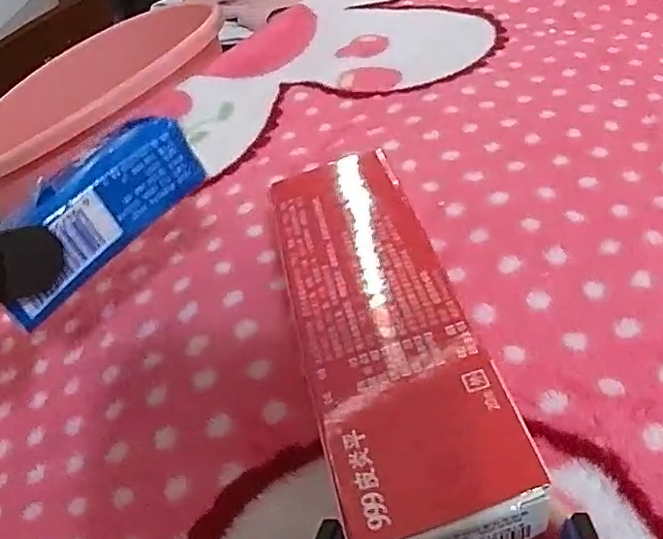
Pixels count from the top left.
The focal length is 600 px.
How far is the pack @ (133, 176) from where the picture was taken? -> 16.9 cm
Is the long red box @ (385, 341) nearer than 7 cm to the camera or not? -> no
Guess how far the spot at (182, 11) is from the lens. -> 44.2 cm
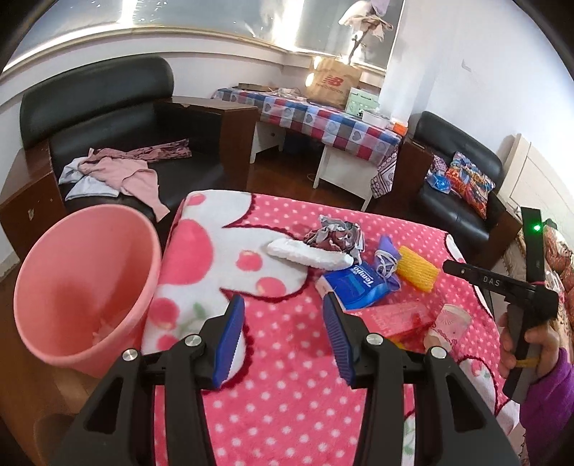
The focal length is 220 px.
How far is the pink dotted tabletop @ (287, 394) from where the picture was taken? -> 15.9 cm
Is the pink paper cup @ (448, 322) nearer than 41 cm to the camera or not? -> yes
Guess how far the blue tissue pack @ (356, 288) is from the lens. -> 22.5 cm
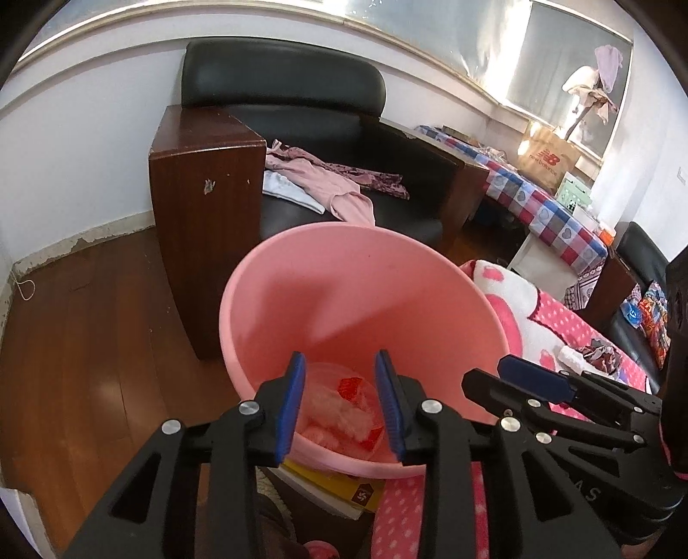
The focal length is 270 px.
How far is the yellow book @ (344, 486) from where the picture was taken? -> 27.7 cm
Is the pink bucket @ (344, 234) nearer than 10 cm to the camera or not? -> no
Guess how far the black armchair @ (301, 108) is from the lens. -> 74.3 cm
